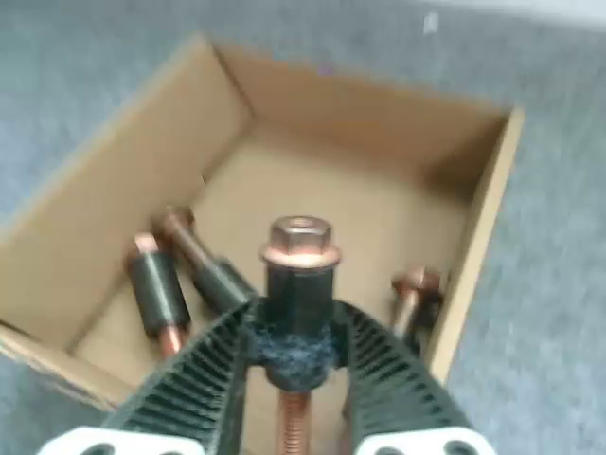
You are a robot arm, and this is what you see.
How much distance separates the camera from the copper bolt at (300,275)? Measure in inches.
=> Around 3.9 in.
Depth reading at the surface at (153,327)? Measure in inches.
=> Around 6.5 in.
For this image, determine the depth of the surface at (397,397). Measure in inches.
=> Around 3.4 in.
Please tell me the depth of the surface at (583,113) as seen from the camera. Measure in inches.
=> Around 9.0 in.
